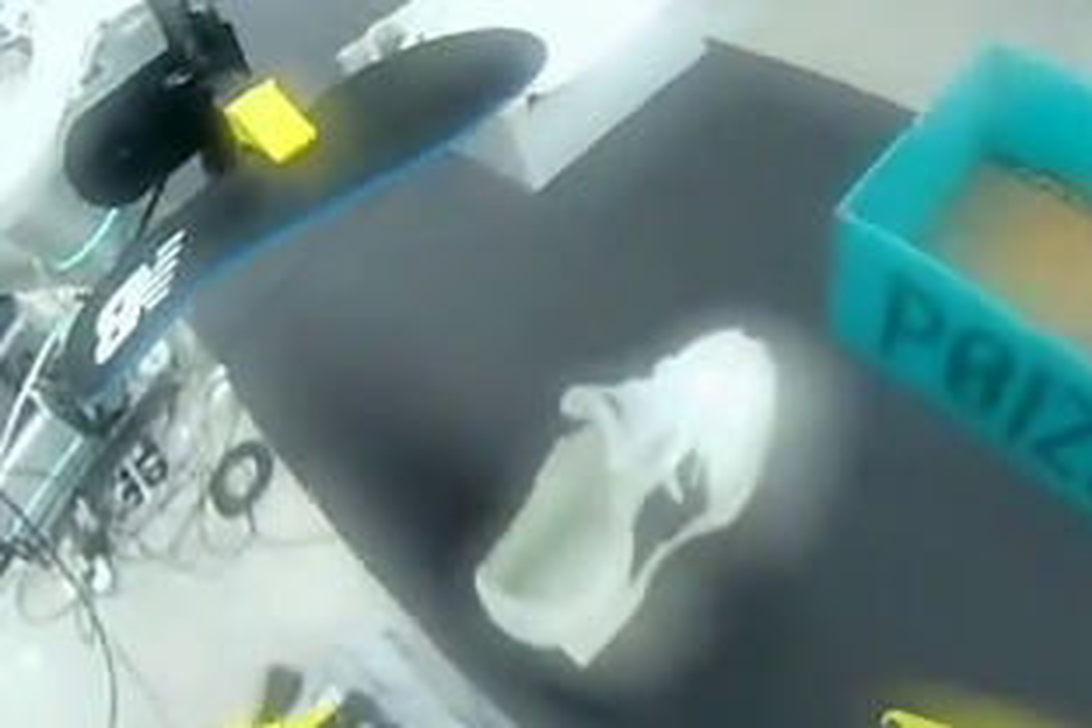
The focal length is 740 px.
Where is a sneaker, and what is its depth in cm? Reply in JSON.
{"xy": [624, 491], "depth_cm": 47.7}
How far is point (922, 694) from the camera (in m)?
0.473
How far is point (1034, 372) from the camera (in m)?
0.430
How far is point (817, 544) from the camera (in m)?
0.536
